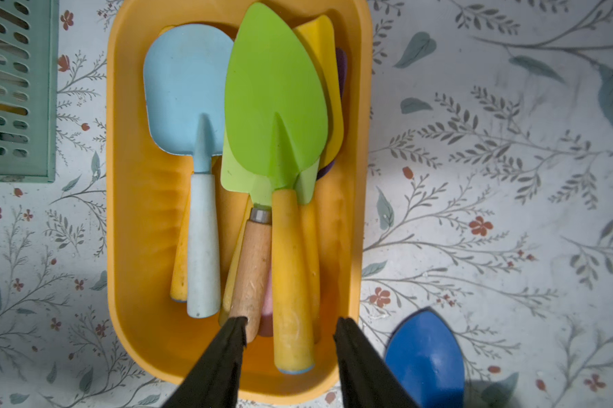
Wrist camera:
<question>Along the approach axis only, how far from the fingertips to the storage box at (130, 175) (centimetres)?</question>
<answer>Roughly 9.6 centimetres ahead of the tips.</answer>
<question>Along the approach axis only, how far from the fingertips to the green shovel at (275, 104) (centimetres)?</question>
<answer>Roughly 10.7 centimetres ahead of the tips.</answer>
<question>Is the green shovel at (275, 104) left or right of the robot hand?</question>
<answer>Left, no doubt.</answer>
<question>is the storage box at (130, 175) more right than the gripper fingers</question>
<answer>No.</answer>
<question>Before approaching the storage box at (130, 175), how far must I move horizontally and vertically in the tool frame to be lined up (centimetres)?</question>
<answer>It's 12.0 centimetres left and 2.6 centimetres up in the gripper's frame.</answer>
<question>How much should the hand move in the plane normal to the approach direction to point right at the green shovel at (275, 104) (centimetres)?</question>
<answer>Move 1.3 centimetres left and 7.1 centimetres up.</answer>
